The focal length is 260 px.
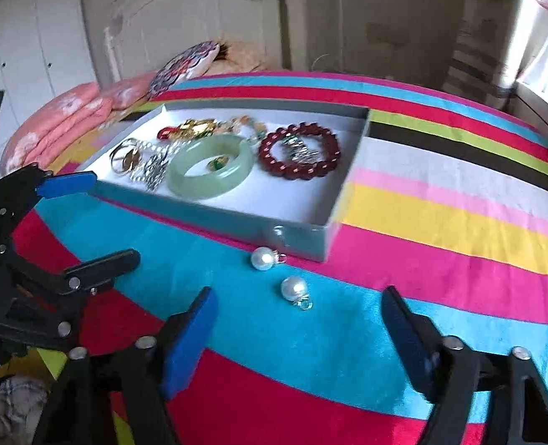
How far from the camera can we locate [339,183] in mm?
188

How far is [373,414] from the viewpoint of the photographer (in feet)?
0.279

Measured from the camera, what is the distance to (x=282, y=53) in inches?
38.97

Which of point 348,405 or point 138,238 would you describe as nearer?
point 348,405

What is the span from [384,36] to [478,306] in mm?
1073

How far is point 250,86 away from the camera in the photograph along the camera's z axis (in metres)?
0.413

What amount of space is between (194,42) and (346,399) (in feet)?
4.916

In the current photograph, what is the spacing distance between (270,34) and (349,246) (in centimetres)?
116.4

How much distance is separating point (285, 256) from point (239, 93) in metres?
0.340

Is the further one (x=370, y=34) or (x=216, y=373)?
(x=370, y=34)

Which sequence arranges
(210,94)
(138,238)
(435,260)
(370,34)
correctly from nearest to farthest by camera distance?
(435,260) < (138,238) < (210,94) < (370,34)

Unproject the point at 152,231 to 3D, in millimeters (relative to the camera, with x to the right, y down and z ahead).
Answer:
(-94, 7, 183)

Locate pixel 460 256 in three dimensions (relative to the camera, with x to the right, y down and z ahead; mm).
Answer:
(119, 22, 134)

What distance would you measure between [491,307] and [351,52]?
3.550 ft

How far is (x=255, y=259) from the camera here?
0.473ft

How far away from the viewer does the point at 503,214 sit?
0.494ft

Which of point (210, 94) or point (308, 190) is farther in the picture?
point (210, 94)

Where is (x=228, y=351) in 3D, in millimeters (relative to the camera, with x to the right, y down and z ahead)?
(-24, 64, 117)

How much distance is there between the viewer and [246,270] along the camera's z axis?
150 mm

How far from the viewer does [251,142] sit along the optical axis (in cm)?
24.1

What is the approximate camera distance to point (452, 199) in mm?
170

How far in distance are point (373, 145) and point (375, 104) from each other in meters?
0.124

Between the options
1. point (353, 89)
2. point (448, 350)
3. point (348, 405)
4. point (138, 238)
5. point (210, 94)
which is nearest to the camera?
point (448, 350)
